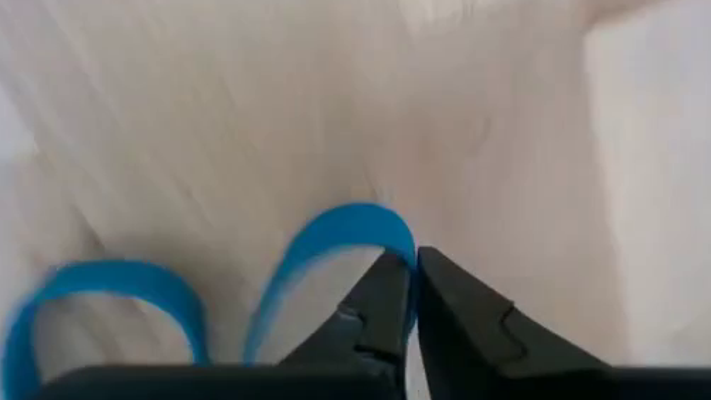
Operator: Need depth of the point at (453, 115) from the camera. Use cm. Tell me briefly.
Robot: Somewhere near 12.4 cm.
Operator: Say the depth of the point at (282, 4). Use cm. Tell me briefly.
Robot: Around 11.0 cm.
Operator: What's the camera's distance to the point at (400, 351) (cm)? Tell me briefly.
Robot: I'd estimate 6.1 cm.
